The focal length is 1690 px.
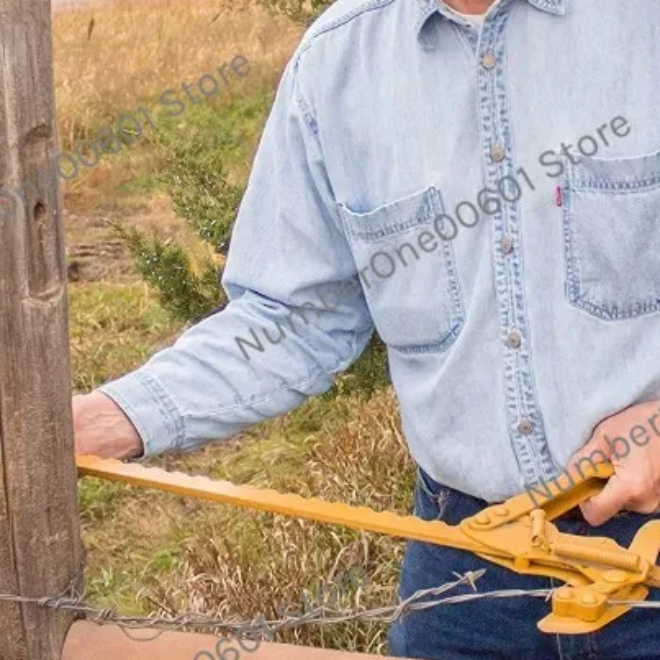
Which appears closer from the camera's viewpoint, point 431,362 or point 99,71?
point 431,362

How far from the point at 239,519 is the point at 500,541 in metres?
2.79

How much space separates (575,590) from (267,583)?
97.9 inches

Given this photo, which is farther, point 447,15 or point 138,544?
point 138,544

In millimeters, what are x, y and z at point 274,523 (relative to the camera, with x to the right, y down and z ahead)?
(-148, 514, 4537)

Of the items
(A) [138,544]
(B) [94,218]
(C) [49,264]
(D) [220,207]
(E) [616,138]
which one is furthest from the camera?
(B) [94,218]

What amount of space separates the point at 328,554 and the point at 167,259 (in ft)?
3.49

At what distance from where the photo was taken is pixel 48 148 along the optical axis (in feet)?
5.90

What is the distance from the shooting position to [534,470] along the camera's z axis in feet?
7.43

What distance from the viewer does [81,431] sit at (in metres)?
2.17

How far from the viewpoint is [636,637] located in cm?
225

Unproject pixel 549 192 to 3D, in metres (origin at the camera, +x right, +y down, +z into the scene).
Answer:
(0.29, -0.18, 2.21)

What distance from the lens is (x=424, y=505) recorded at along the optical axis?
2474 millimetres

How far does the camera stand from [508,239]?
2224 mm

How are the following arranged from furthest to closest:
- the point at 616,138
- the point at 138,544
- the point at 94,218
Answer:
the point at 94,218, the point at 138,544, the point at 616,138

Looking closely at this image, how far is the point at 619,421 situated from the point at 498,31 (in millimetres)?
539

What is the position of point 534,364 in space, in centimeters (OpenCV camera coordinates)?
(27, 5, 225)

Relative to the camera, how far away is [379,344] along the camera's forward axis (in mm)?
3714

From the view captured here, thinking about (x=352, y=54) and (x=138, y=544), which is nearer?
(x=352, y=54)

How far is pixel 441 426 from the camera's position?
235 centimetres

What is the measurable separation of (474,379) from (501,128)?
13.4 inches

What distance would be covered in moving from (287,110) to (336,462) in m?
2.74

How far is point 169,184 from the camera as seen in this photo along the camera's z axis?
3938mm
